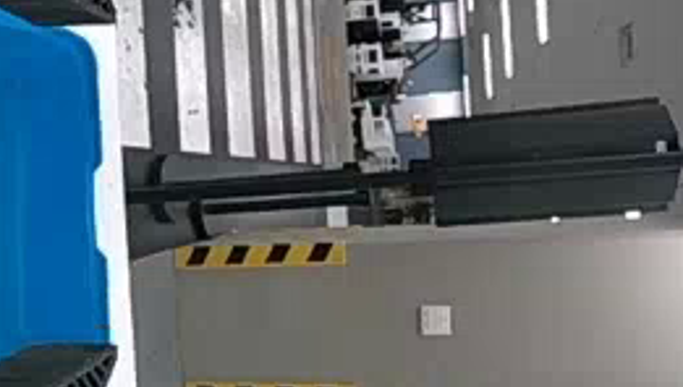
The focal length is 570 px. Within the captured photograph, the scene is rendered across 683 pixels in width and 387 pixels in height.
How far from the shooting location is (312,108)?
6.376 meters

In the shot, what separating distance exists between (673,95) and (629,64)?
79.1cm

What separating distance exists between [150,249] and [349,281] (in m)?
0.867

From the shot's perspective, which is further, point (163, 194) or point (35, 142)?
point (163, 194)

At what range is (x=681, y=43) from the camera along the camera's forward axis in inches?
132.62

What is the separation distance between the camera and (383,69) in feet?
32.901

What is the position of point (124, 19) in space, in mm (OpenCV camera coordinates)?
(-884, -708, 2258)

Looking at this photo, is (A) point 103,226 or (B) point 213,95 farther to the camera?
(B) point 213,95

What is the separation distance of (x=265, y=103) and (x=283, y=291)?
6.977ft

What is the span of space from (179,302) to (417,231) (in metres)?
1.181

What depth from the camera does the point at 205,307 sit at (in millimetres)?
2591

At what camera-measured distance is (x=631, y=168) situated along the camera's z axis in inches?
64.22

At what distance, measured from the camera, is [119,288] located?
70.4cm

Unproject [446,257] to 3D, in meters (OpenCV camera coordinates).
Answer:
(0.443, 0.273, 2.451)

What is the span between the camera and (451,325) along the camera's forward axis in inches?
96.57

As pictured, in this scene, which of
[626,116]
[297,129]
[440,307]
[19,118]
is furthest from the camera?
[297,129]

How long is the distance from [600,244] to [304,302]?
4.154ft

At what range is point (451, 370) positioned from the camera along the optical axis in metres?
2.457

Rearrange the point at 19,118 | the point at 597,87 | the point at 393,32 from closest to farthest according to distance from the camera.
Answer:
1. the point at 19,118
2. the point at 597,87
3. the point at 393,32

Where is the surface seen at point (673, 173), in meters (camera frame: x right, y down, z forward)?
(0.959, -0.057, 1.666)

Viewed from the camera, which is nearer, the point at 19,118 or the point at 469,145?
the point at 19,118

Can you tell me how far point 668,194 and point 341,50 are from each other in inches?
278.91

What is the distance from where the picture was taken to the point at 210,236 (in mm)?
3055
